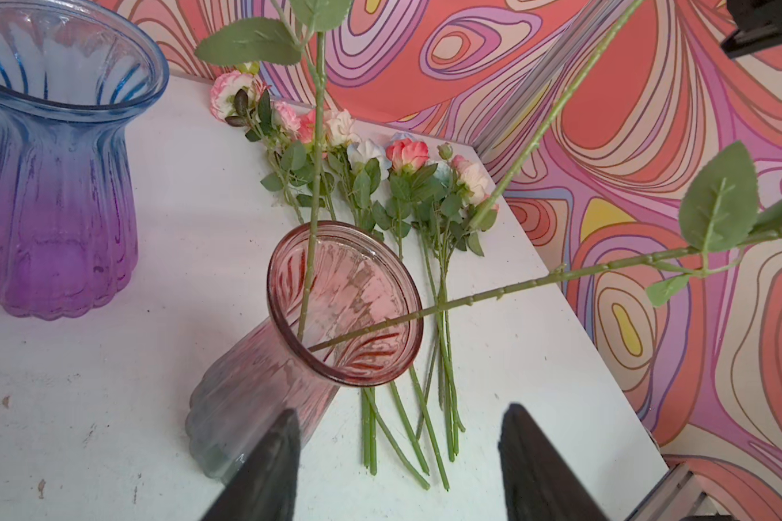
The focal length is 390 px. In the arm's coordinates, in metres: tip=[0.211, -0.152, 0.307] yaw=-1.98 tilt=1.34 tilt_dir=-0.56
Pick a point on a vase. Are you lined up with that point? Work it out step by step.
Vase: pixel (66, 69)
Where the gripper would land if lowered straight down: below the image
Error right in the image: about -0.174 m
Error up in the image: about 0.206 m
Image right, in the arm's axes = (cos(yaw), sin(yaw)) = (cos(-1.98), sin(-1.98)) = (-0.398, -0.917)
Image up, in the arm's axes = (-sin(yaw), cos(yaw)) = (0.917, -0.398)
Move = error right * image right + error up * image up = -0.174 * (-0.398, -0.917) + 0.206 * (0.917, -0.398) = (0.258, 0.078) m
New position = tip + move = (0.211, -0.152) + (0.258, 0.078) = (0.469, -0.074) m
Distance to move = sqrt(0.258^2 + 0.078^2) = 0.270 m
Lined up (within 0.02 m)? 0.270 >= 0.02, so no
